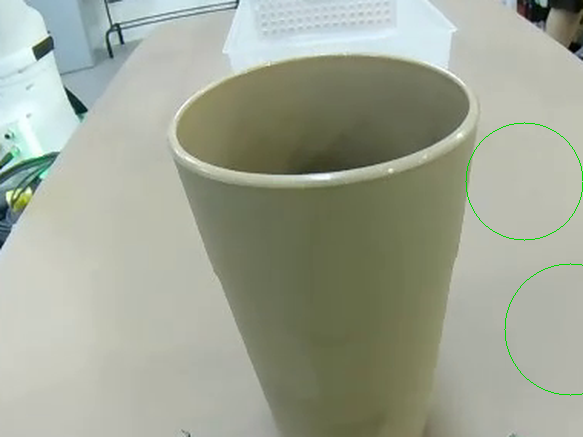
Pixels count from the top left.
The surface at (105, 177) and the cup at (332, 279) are 392 millimeters apart.
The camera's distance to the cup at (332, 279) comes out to 136 millimeters.
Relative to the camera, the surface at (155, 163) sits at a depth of 487 millimeters.
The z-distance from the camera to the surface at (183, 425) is 257 millimeters.
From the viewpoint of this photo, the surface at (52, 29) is 3400 millimeters away.
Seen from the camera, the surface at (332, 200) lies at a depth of 121 millimeters.
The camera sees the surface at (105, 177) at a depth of 481 millimeters.
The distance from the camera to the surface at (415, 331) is 159 millimeters.
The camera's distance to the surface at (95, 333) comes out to 318 millimeters.
